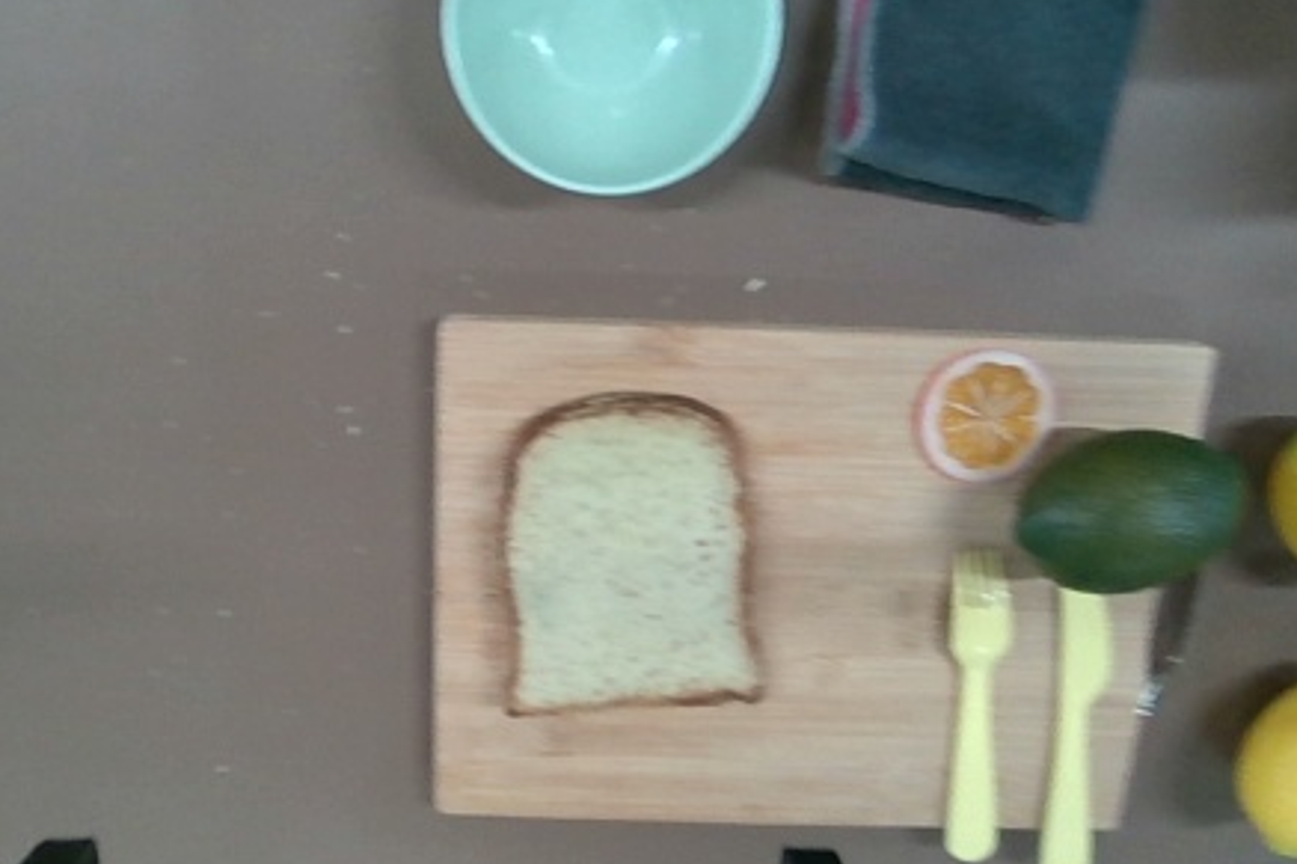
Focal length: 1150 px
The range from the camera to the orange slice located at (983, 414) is 48.6 cm.
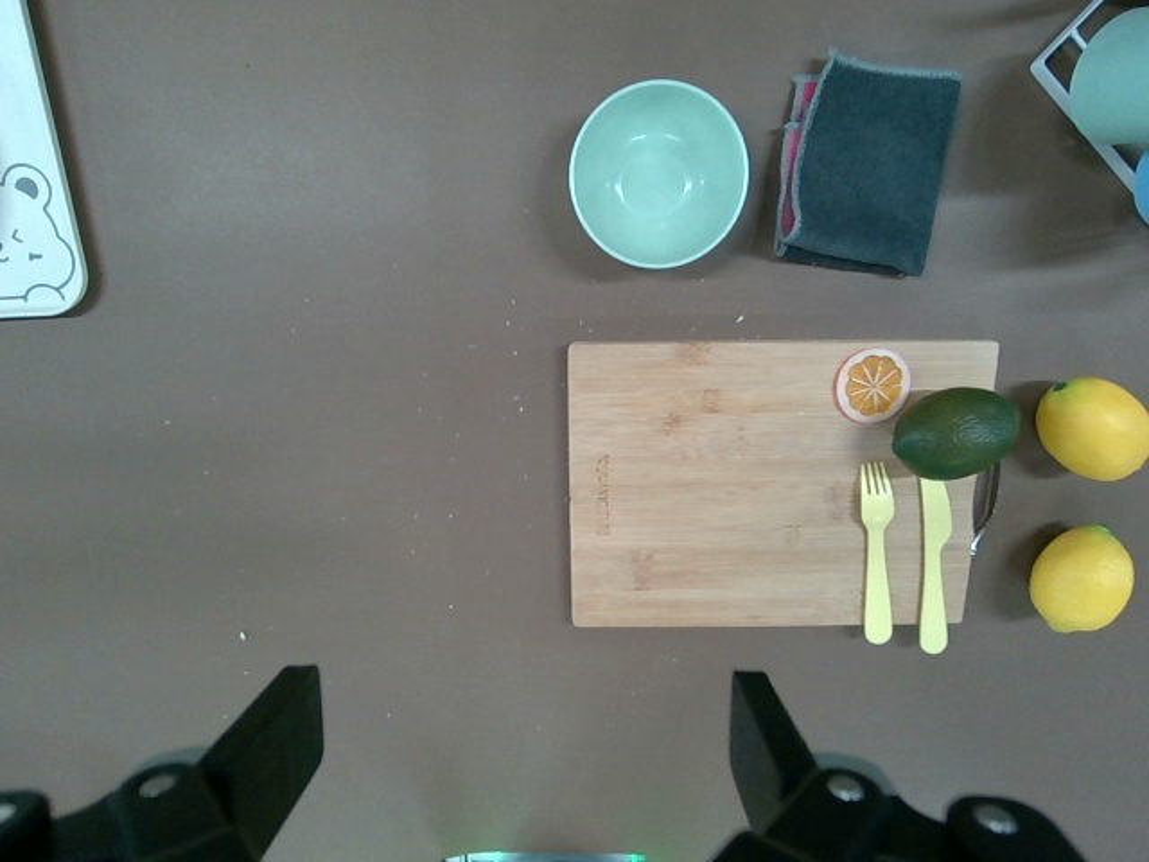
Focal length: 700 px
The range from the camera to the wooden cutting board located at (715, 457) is 54.9 cm.
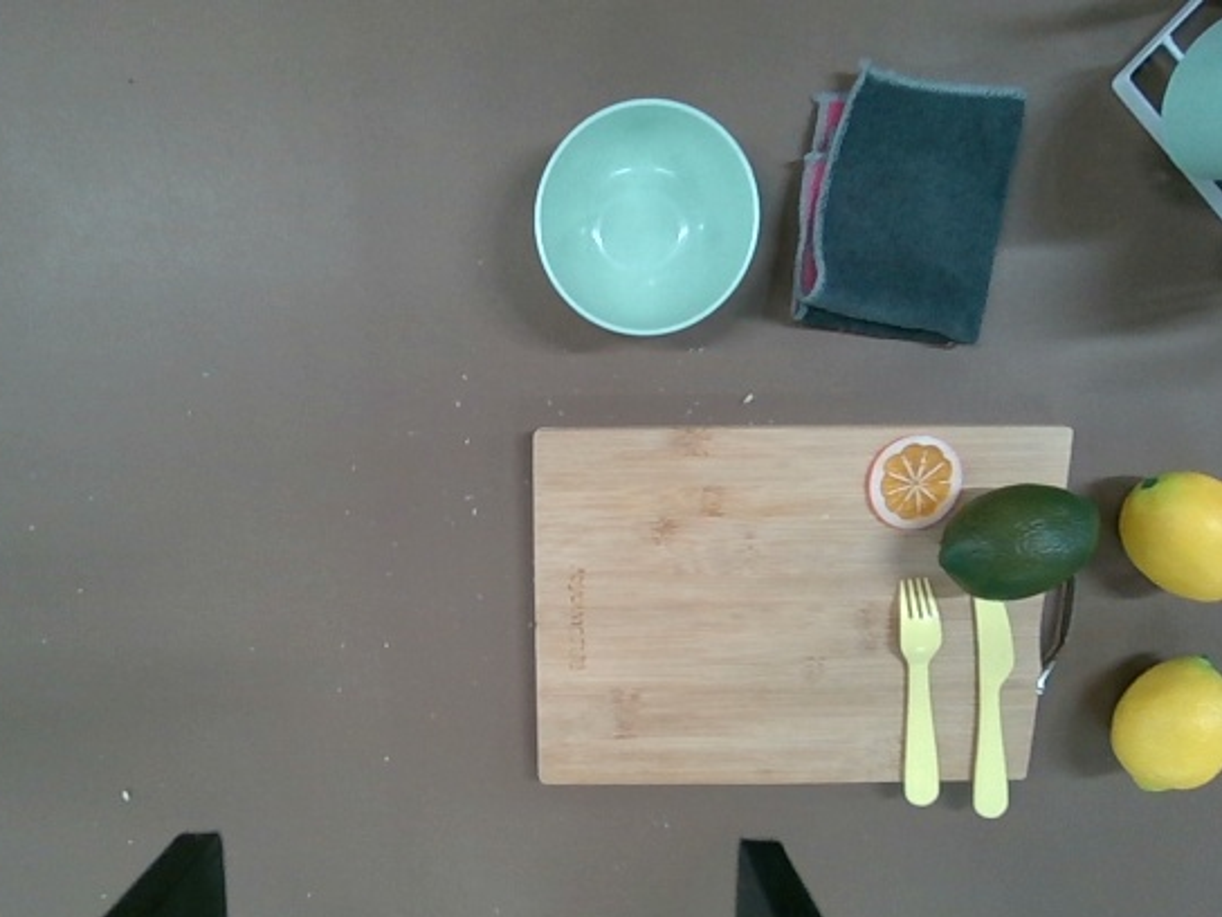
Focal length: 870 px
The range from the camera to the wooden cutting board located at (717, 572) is 54.9 cm.
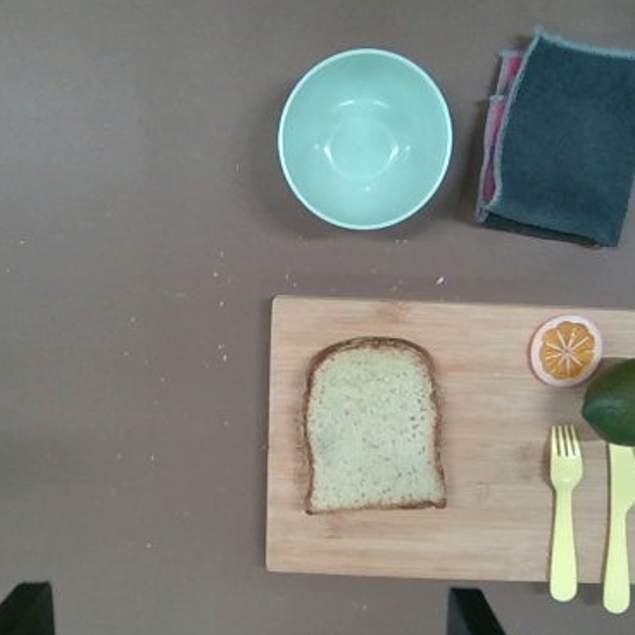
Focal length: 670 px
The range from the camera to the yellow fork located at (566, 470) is 53.9 cm.
